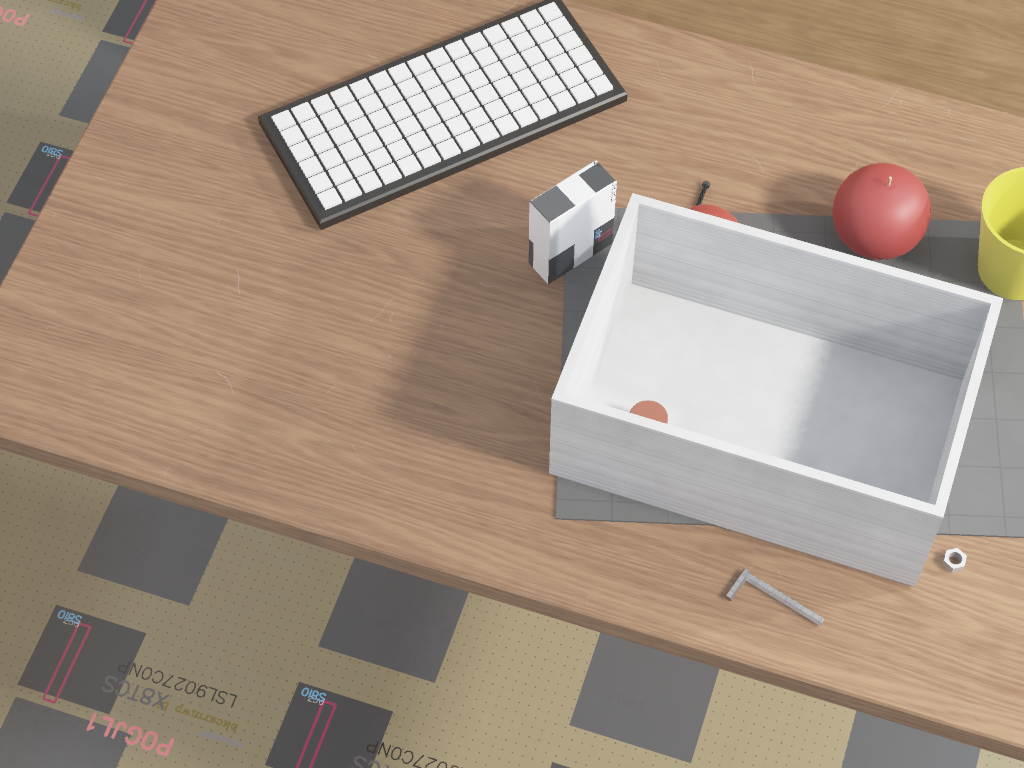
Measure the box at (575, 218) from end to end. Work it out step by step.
Actual size ≈ 8.5 cm
Opposite edges: (529, 249), (615, 193)
Apparent size = sqrt((615 - 529)^2 + (249 - 193)^2) = 103 px
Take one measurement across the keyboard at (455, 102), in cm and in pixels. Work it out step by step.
Actual size ≈ 30.2 cm
Opposite edges: (288, 173), (593, 45)
Apparent size = sqrt((593 - 288)^2 + (173 - 45)^2) = 331 px
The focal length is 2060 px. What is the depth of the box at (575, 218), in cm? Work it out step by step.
Depth = focal length * actual size / apparent size = 2060 * 8.5 / 103 = 170.0 cm
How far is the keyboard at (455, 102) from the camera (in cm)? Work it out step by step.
Depth = focal length * actual size / apparent size = 2060 * 30.2 / 331 = 188.0 cm
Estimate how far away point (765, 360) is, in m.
1.695
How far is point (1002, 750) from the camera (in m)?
1.547
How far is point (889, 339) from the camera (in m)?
1.671
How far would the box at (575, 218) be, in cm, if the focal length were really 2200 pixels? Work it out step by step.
Depth = focal length * actual size / apparent size = 2200 * 8.5 / 103 = 181.6 cm
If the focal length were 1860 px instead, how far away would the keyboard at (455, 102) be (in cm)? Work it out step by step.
Depth = focal length * actual size / apparent size = 1860 * 30.2 / 331 = 169.7 cm
